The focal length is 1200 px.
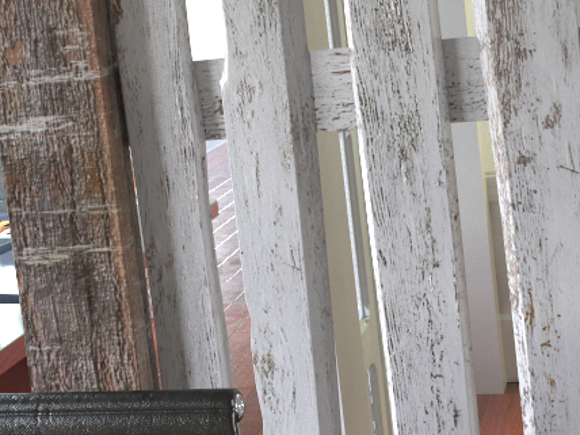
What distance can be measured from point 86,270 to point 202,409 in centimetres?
41

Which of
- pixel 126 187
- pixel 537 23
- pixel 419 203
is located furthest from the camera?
pixel 126 187

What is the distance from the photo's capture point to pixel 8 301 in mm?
3552

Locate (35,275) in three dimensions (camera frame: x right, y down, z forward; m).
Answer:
(-0.38, 0.08, 1.85)

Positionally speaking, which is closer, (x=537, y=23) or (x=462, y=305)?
(x=537, y=23)

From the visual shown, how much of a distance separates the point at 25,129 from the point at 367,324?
42.9 inches

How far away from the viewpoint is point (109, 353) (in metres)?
1.85

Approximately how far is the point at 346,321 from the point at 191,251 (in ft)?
1.45

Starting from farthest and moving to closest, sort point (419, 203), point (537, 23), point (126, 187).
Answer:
point (126, 187) → point (419, 203) → point (537, 23)

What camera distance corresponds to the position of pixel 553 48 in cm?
160

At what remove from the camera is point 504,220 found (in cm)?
169

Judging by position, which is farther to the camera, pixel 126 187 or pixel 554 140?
pixel 126 187

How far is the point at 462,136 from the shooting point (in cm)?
392

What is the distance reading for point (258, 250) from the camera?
5.87 ft

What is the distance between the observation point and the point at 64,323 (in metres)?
1.85

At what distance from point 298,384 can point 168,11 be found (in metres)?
0.58

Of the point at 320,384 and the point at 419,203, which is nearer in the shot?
the point at 419,203

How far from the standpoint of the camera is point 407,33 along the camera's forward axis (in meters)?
1.65

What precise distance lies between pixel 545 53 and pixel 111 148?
0.64m

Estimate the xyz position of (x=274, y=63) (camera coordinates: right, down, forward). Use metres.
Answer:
(-0.02, -0.22, 1.71)

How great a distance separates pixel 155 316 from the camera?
6.09 feet

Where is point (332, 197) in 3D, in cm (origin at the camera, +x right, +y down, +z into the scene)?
(7, -4, 211)

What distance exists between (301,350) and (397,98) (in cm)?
40
